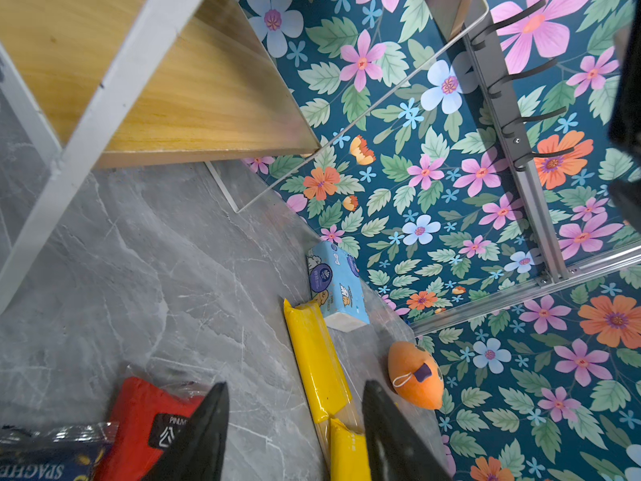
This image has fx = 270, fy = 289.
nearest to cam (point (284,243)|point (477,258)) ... point (284,243)
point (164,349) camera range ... 237mm
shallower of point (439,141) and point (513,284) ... point (439,141)
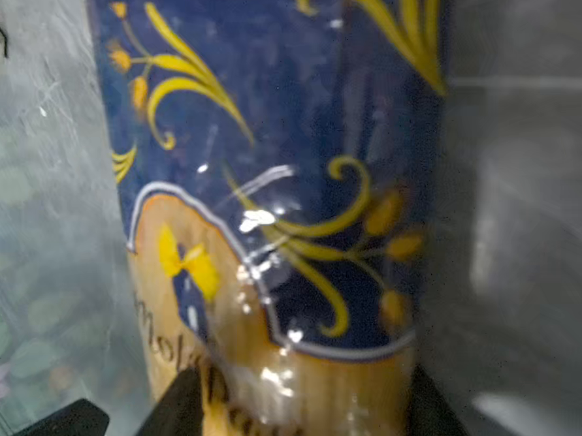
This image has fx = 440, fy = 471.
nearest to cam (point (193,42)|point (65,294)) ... point (193,42)
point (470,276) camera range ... 83mm
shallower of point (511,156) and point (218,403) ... point (511,156)
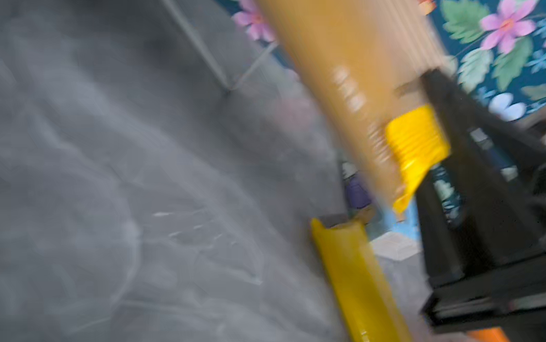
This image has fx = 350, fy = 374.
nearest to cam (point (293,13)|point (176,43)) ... point (293,13)
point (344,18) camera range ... 134mm
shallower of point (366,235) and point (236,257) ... point (236,257)
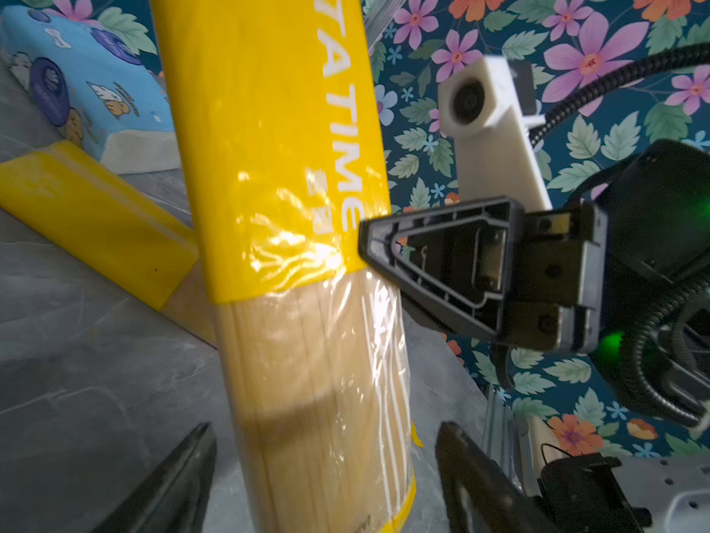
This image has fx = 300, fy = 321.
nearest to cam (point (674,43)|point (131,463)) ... point (131,463)
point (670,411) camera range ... 194mm
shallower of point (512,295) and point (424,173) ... point (512,295)
